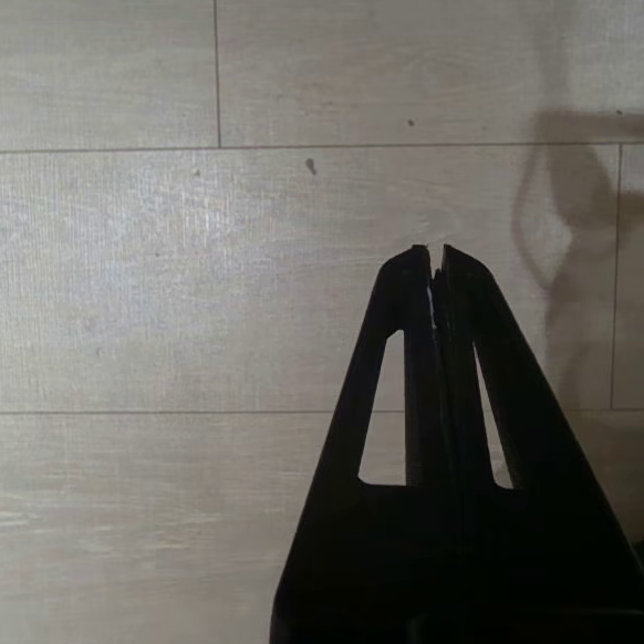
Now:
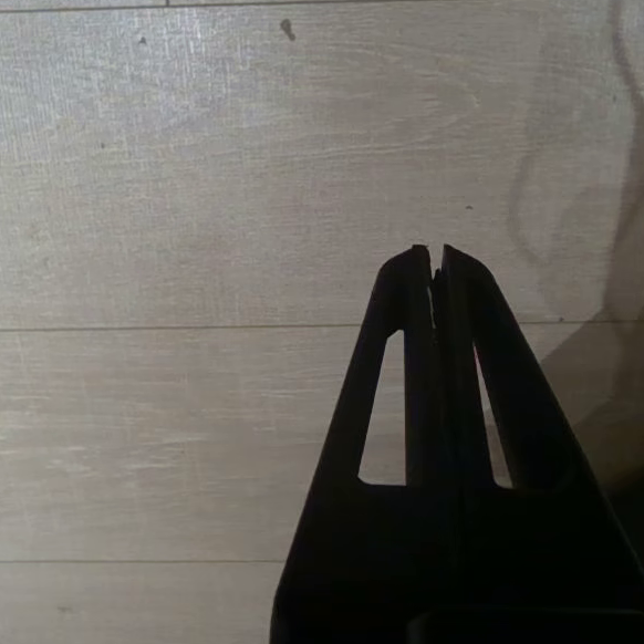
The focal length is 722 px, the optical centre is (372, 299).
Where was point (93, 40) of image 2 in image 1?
[159, 172]
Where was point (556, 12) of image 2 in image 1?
[517, 156]
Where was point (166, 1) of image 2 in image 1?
[219, 144]
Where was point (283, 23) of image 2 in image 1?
[308, 162]
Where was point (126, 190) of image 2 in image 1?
[173, 291]
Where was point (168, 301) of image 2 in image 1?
[199, 387]
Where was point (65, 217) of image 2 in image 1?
[120, 312]
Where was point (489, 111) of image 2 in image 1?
[469, 230]
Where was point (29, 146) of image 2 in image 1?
[97, 254]
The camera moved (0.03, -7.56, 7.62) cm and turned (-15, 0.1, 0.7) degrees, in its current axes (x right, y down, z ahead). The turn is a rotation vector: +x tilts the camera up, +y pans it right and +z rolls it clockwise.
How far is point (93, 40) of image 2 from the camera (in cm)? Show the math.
Match in image 1: (159, 172)
Lens distortion: small
Corrected for the turn = (159, 172) rotated by (15, -0.1, -0.7) degrees = (136, -34)
Disparity in y = -34 - 40 = -74 px
Pixels from centre = -34 - 299 = -333 px
Depth = (focal length * move down - pixels from centre * move ahead) / disparity = (722 * (-7.56) - (-333) * 7.62) / (-74) = (-5458.32 - (-2537.46)) / (-74) = -2920.86 / (-74) = 39.5 cm
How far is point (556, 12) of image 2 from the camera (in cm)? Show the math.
Match in image 1: (517, 156)
Lens distortion: small
Corrected for the turn = (517, 156) rotated by (15, -0.1, -0.7) degrees = (526, -58)
Disparity in y = -58 - 12 = -70 px
Pixels from centre = -58 - 299 = -357 px
Depth = (focal length * move down - pixels from centre * move ahead) / disparity = (722 * (-7.56) - (-357) * 7.62) / (-70) = (-5458.32 - (-2720.34)) / (-70) = -2737.98 / (-70) = 39.1 cm
